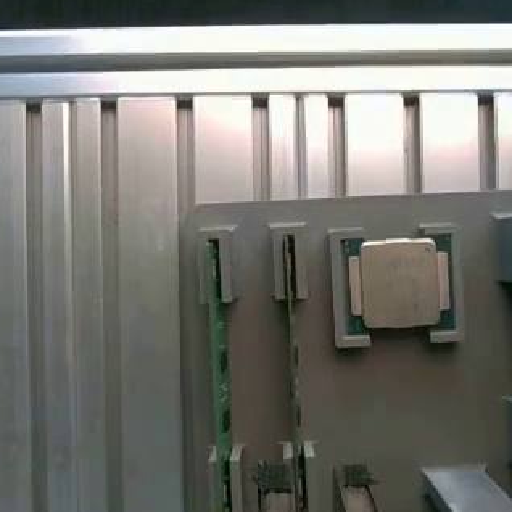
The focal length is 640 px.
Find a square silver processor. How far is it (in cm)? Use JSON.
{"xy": [400, 280], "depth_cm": 31.2}
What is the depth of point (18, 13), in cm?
115.7
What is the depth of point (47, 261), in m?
0.329
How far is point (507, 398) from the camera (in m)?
0.325
